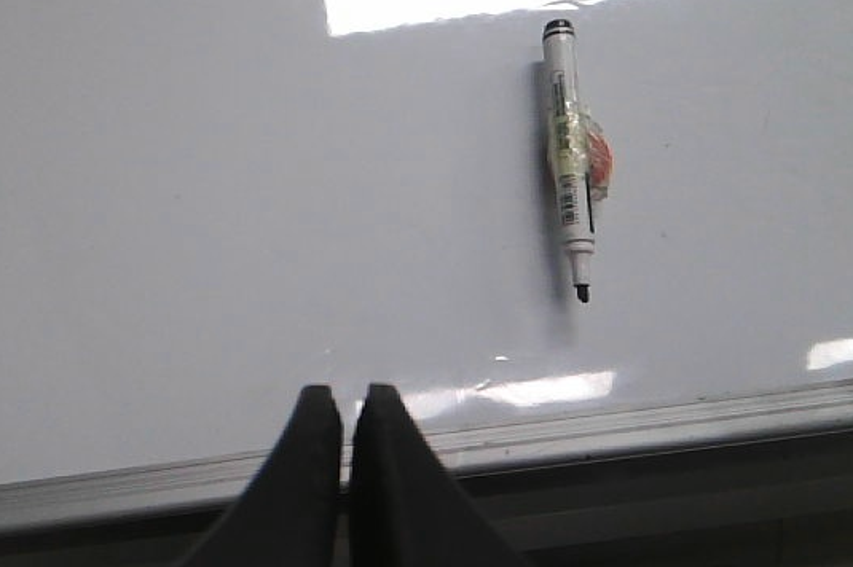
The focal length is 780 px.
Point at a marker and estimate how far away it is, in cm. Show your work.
Position in the image: (573, 163)
Endpoints: (561, 19), (577, 296)
Size in pixels = sqrt((577 - 561)^2 + (296 - 19)^2) = 277 px
Real size ≈ 13.1 cm
Depth = focal length * real size / size in pixels = 780 * 13.1 / 277 = 36.9 cm
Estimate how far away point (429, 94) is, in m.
0.390
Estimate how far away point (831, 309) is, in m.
0.363
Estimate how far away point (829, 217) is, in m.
0.375
